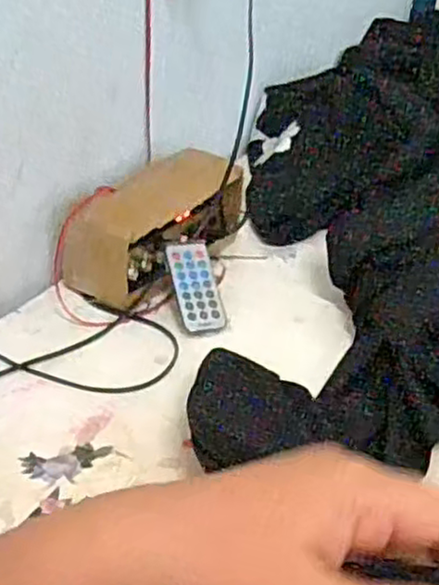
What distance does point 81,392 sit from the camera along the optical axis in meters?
0.529

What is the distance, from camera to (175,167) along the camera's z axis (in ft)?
2.254

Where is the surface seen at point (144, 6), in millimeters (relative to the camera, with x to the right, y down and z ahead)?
(-64, -242, 649)

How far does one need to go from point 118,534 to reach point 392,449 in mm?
305

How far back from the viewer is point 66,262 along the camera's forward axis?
2.071ft

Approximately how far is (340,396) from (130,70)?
0.348 meters

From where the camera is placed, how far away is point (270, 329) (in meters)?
0.612

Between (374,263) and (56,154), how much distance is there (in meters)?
0.297

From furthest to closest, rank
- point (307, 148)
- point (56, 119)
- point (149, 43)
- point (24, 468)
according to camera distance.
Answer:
point (307, 148), point (149, 43), point (56, 119), point (24, 468)

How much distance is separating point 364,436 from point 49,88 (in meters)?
0.368

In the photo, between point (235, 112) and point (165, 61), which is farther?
point (235, 112)

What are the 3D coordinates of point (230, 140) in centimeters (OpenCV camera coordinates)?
(1.3, -17.3, 84.8)

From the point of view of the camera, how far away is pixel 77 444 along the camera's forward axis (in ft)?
1.610

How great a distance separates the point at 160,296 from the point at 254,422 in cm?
19.9

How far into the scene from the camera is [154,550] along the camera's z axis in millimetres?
215

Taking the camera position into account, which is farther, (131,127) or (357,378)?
(131,127)

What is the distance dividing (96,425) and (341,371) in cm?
20.2

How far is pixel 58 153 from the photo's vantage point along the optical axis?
61.5 cm

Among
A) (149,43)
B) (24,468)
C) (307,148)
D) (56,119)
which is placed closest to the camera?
(24,468)

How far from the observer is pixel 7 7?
1.744 feet

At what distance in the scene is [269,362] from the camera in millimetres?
570

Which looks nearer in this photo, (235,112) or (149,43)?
(149,43)

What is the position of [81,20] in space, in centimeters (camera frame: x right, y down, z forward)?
(-11.0, -21.1, 59.5)
